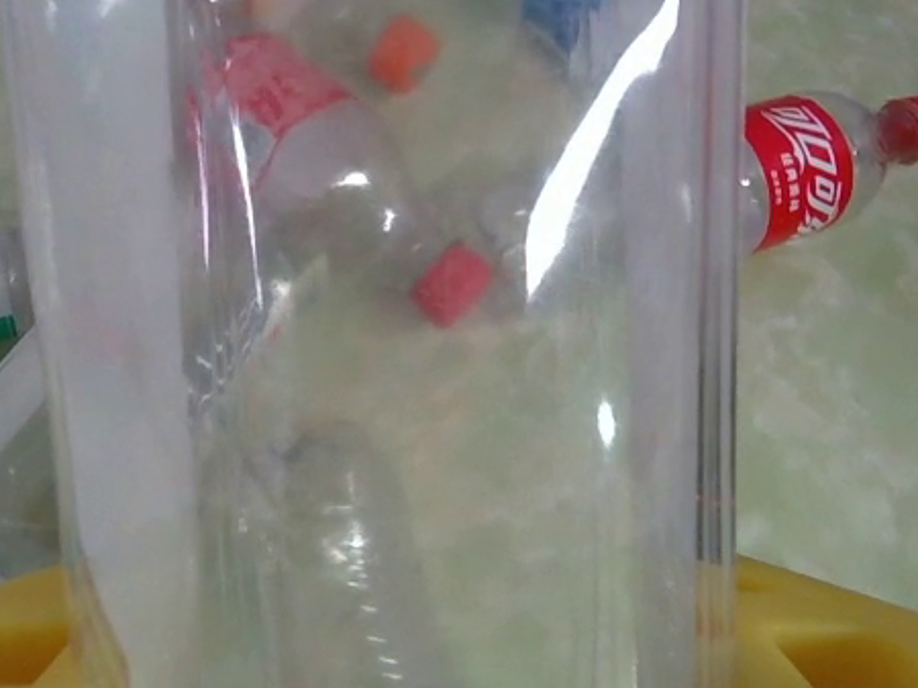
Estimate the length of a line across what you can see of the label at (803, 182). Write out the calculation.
True span ≈ 5.8 cm
Edge pixels: (793, 96), (810, 233)
Span in pixels = √((810 - 793)² + (233 - 96)²) = 138 px
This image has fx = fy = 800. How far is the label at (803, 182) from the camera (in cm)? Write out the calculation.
Distance = focal length · true span / span in pixels = 800 · 5.8 / 138 = 33.6 cm
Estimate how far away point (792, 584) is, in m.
0.077
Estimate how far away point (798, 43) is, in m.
0.441
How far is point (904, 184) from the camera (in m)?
0.404
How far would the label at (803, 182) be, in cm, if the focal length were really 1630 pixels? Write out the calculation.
Distance = focal length · true span / span in pixels = 1630 · 5.8 / 138 = 68.5 cm
